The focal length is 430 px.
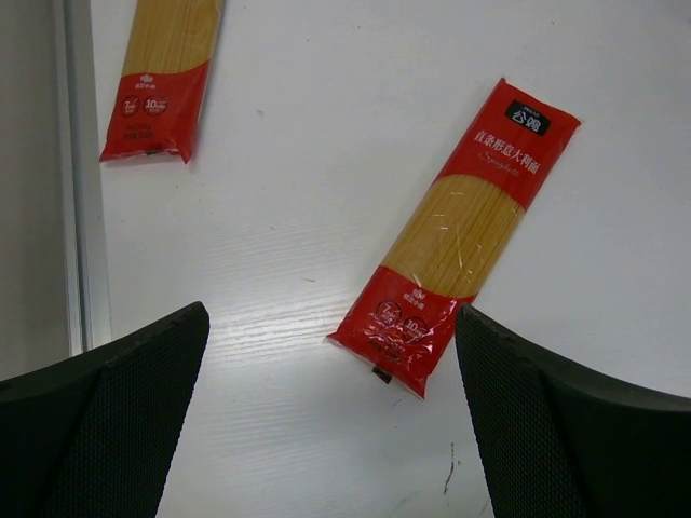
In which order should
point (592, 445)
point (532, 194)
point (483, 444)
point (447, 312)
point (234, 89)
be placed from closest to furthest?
point (592, 445) < point (483, 444) < point (447, 312) < point (532, 194) < point (234, 89)

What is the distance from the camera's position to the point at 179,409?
12.4 centimetres

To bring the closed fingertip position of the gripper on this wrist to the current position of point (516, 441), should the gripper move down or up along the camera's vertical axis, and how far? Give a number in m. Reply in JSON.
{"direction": "down", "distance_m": 0.023}

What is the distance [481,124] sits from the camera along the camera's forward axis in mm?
378

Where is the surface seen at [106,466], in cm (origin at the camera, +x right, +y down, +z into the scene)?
(-4.9, 4.2, 8.7)

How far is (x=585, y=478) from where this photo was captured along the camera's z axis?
6.7 cm

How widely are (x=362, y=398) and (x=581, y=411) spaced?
29.9 centimetres

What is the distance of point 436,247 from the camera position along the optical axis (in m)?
0.352

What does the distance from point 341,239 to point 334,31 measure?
0.215 meters

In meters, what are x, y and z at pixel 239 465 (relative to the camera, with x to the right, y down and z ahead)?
(-0.086, 0.164, 0.340)

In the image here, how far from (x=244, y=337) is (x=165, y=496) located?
13.8 cm

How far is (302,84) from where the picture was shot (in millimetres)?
409

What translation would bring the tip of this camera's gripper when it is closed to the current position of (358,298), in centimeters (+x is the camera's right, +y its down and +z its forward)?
(1.7, 1.3, 20.6)

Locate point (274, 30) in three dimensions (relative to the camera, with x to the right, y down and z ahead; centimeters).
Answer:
(-7.1, -23.2, 42.1)

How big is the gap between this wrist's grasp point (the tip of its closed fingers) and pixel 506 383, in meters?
0.068

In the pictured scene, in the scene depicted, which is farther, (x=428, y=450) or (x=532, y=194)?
(x=532, y=194)

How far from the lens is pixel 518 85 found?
1.355 ft

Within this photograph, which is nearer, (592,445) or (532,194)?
(592,445)

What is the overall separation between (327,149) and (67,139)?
258 mm

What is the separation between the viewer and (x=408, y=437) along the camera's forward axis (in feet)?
1.135

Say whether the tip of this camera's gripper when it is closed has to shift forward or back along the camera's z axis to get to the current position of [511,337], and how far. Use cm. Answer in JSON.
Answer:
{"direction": "back", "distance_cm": 3.9}

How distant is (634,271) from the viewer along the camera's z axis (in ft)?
1.238

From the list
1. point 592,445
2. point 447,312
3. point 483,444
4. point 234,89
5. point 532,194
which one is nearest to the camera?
point 592,445

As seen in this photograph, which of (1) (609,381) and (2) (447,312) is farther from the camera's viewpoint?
(2) (447,312)

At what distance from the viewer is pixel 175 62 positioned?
384mm

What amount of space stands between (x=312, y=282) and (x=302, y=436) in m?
0.128

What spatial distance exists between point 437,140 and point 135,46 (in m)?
0.293
